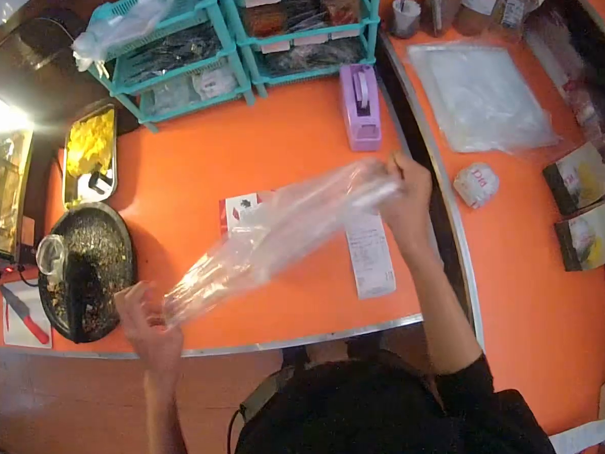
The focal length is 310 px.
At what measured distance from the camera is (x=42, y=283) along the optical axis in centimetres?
61.2

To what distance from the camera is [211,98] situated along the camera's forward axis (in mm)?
703

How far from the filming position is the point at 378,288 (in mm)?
593

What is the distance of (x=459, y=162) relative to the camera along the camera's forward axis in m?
0.544

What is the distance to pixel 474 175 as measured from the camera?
0.500 m

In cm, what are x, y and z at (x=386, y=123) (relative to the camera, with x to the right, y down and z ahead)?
(19.7, -24.2, 68.3)

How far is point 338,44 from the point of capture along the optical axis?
67.5 cm

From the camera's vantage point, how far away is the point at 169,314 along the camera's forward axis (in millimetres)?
366

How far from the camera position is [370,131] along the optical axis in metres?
0.617

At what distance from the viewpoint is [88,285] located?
0.618 metres
